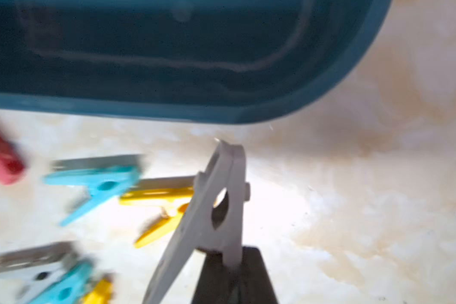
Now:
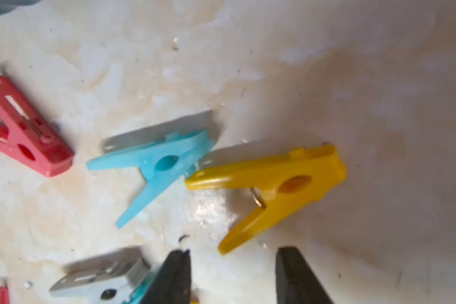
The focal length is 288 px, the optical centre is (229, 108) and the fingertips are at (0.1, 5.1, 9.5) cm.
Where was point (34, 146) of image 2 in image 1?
out of view
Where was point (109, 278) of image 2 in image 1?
[45, 263]
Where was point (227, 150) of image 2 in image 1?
[150, 180]
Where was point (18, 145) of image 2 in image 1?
out of view
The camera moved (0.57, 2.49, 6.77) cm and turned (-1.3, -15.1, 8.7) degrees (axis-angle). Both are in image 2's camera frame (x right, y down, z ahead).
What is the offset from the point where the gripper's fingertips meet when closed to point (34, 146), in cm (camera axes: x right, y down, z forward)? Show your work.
In image 1: out of view, so can't triangulate
Depth by eye ≈ 12.8 cm
Right of the camera = (x − centre x) × depth / focal length = (34 − 229) × 12.8 / 288 = -8.7 cm
Down from the camera = (y − centre y) × depth / focal length = (146 − 108) × 12.8 / 288 = 1.7 cm
From the fingertips = (right, down, depth) − fingertips = (-8.7, 1.7, 12.8) − (0.1, 5.1, 9.5) = (-8.8, -3.4, 3.3) cm
Between the fingers? no
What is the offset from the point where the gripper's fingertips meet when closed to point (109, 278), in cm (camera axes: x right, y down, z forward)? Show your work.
In image 1: (45, 263)
Lens distortion: small
Corrected for the turn = (45, 263) rotated by (1.3, 15.1, -8.7) degrees = (160, 256)
Shift in x = 160 − 109 = 51 px
Pixels from centre = 160 − 229 = -69 px
Depth = (focal length × move right − pixels from centre × move ahead) / shift = (288 × 0.57 − (-69) × 6.77) / 51 = (164.16 − (-467.13)) / 51 = 631.29 / 51 = 12.4 cm
Right of the camera ≈ -5.2 cm
Down from the camera ≈ 6.8 cm
From the fingertips = (right, down, depth) − fingertips = (-5.2, 6.8, 12.4) − (0.1, 5.1, 9.5) = (-5.3, 1.7, 2.9) cm
Between the fingers? no
